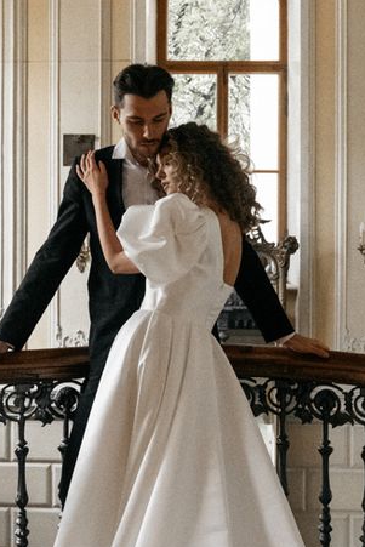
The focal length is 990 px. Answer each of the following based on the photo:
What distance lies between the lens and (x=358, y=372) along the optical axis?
2997 millimetres

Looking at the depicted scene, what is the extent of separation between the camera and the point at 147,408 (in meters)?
2.53

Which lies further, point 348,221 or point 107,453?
point 348,221

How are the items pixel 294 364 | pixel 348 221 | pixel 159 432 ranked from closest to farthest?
pixel 159 432 < pixel 294 364 < pixel 348 221

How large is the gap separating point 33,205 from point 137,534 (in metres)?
4.66

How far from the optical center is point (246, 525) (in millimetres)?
2541

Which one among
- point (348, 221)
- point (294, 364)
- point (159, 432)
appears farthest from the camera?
point (348, 221)

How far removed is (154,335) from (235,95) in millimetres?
4834

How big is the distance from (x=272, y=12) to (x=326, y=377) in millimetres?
4645

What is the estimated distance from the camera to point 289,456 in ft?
23.3

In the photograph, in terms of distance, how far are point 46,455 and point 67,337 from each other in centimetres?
83

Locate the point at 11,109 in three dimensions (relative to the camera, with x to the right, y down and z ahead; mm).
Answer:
(-1194, -1142, 6832)

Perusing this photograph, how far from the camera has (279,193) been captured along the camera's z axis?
282 inches

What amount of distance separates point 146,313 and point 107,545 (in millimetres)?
602

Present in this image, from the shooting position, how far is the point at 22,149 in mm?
6850

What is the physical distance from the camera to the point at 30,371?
306 cm

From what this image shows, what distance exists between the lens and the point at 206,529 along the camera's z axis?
7.91 feet

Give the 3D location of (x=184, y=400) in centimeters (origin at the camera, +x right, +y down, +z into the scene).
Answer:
(1, 31, 251)

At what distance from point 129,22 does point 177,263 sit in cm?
456

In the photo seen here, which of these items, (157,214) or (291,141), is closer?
(157,214)

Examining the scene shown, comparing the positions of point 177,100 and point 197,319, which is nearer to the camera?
point 197,319

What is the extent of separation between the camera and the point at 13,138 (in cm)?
683

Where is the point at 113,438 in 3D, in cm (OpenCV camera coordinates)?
(-18, 42, 258)
